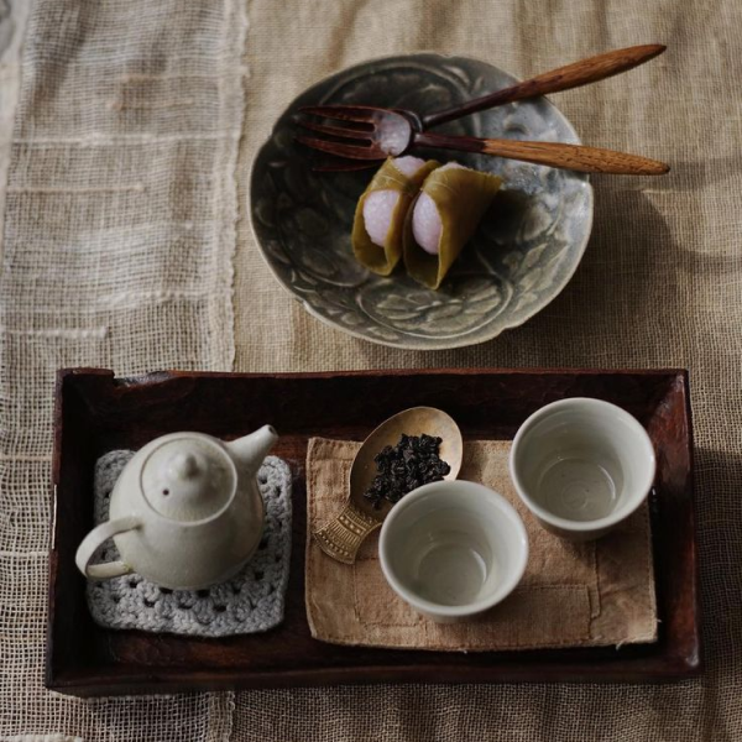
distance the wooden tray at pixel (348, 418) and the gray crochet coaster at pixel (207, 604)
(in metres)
About 0.118 metres

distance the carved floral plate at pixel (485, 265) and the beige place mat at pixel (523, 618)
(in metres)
About 0.205 metres

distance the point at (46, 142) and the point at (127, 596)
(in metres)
About 0.302 metres

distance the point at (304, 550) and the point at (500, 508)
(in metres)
About 0.105 metres

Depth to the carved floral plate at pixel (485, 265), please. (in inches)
About 33.9 inches

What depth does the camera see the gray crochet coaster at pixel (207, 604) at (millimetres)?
About 764 millimetres

